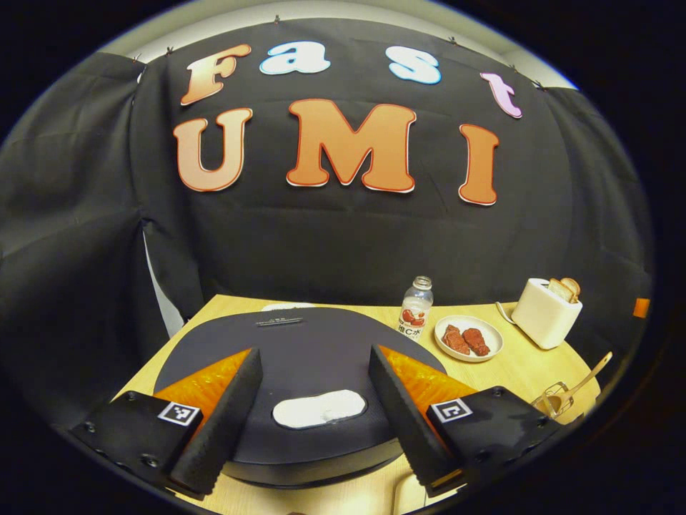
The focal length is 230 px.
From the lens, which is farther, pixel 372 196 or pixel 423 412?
pixel 372 196

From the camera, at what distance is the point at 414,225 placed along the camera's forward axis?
0.650 m

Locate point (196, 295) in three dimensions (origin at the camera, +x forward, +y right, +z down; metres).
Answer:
(0.855, -0.651, 0.197)

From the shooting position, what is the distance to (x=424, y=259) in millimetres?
689

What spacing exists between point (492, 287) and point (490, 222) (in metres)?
0.278

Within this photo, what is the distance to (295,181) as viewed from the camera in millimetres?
602

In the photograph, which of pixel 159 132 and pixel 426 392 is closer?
pixel 426 392

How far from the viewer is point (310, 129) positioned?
540 millimetres

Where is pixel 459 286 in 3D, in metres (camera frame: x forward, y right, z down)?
(0.723, 0.414, 0.111)

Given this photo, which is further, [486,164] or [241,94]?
[486,164]

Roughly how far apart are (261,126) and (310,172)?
0.227m

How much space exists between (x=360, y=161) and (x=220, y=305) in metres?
0.651

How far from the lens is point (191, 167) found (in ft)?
1.916

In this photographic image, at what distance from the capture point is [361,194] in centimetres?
61.7

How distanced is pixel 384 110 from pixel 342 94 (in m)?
0.131

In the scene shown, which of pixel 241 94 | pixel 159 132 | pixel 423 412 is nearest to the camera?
pixel 423 412

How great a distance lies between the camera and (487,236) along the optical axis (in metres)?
0.659

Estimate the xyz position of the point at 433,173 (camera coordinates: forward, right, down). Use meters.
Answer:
(0.592, 0.273, -0.275)

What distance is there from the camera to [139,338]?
59.6cm

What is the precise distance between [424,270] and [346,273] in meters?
0.255

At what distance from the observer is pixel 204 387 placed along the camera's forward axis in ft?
0.271

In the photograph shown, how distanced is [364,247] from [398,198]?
191 mm

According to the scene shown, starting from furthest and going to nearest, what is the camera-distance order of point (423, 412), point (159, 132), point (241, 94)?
point (159, 132) → point (241, 94) → point (423, 412)
